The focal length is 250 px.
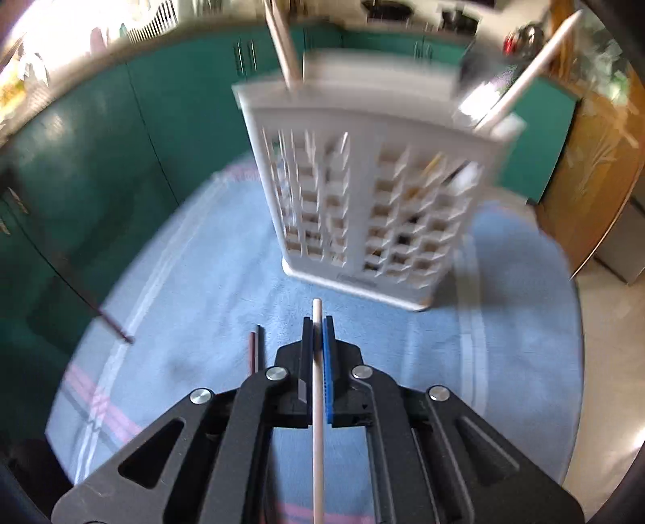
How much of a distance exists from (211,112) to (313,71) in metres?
0.569

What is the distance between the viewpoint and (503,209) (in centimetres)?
24.1

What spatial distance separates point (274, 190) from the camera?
0.150 meters

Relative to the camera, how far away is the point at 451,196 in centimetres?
10.7

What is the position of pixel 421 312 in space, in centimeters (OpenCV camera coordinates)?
(8.4, 4.1, 18.8)

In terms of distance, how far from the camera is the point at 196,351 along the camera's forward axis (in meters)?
0.178

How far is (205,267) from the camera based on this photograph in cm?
23.2

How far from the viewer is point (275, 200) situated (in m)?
0.157

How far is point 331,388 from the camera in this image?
0.074 meters

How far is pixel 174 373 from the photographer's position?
0.164m

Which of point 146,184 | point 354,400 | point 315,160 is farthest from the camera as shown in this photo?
point 146,184

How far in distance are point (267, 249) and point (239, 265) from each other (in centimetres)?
3.2

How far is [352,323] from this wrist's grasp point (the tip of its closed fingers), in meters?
0.066

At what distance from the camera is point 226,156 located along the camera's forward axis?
670 millimetres

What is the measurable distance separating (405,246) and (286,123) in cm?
9.9

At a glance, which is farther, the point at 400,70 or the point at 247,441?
the point at 400,70

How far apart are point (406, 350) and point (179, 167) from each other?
642 millimetres

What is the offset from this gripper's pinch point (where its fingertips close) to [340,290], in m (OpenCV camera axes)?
(0.017, -0.013, 0.076)

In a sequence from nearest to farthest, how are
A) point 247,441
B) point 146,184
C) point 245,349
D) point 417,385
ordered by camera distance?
1. point 247,441
2. point 417,385
3. point 245,349
4. point 146,184

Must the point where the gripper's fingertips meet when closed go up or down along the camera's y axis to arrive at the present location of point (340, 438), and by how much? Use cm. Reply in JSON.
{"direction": "down", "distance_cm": 8.1}

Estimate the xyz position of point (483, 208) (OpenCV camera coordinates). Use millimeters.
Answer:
(195, -63, 243)

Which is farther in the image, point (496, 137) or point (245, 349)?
point (245, 349)

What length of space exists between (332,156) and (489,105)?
93 mm

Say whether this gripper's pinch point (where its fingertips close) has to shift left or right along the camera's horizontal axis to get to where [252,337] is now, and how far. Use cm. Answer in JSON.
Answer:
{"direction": "left", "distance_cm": 5.3}

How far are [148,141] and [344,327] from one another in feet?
1.888

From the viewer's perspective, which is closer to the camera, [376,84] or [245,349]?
[376,84]

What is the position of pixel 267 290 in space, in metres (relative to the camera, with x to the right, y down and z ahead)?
(-0.044, 0.025, 0.213)
